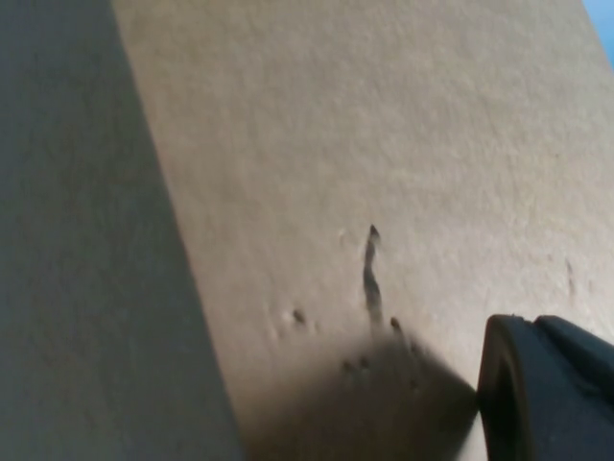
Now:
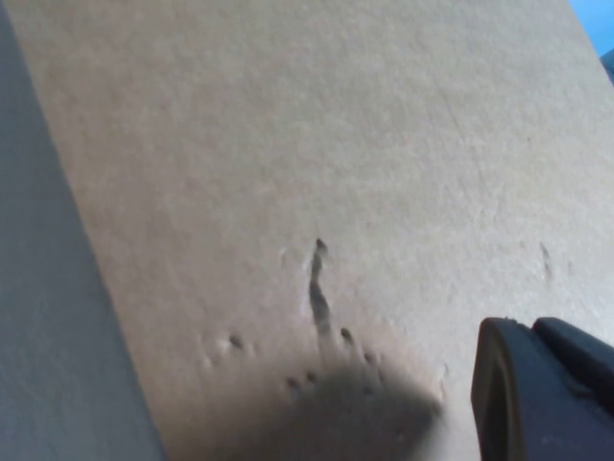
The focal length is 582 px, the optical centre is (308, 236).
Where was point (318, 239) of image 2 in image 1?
[372, 226]
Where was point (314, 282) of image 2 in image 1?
[367, 268]
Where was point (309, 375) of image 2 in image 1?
[362, 360]
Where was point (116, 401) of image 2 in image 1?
[186, 362]
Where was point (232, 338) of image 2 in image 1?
[296, 313]
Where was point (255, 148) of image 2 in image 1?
[318, 127]
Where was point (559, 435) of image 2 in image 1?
on the gripper
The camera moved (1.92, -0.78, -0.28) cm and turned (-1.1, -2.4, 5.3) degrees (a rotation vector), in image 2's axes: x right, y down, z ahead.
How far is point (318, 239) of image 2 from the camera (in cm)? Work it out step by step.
Same point in image 1: (372, 226)
Lens distortion: small
Corrected for the turn = (372, 226) rotated by (1.1, 2.4, -5.3) degrees = (395, 208)
Parallax in x = 395 - 318 = 77 px
Pixels from centre = 395 - 308 = 87 px
Depth = (focal length × move right - pixels from centre × move ahead) / parallax = (582 × 1.92 - 87 × (-0.28)) / 77 = (1117.44 - (-24.36)) / 77 = 1141.8 / 77 = 14.8 cm
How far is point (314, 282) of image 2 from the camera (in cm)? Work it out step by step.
Same point in image 1: (367, 268)
Lens distortion: small
Corrected for the turn = (367, 268) rotated by (1.1, 2.4, -5.3) degrees = (394, 250)
Parallax in x = 394 - 314 = 80 px
Pixels from centre = 394 - 308 = 86 px
Depth = (focal length × move right - pixels from centre × move ahead) / parallax = (582 × 1.92 - 86 × (-0.28)) / 80 = (1117.44 - (-24.08)) / 80 = 1141.52 / 80 = 14.3 cm
